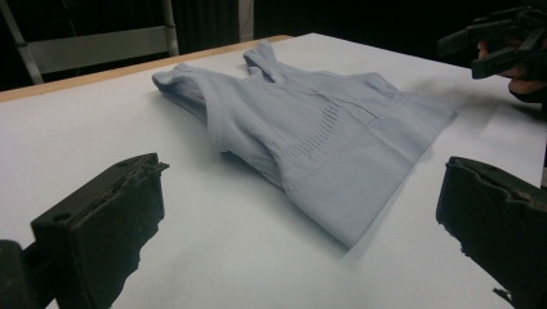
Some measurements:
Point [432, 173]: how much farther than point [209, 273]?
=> Approximately 0.095 m
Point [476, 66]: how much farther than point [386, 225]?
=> Approximately 0.110 m
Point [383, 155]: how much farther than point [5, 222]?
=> Approximately 0.068 m
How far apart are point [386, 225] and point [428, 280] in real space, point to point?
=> Approximately 0.045 m
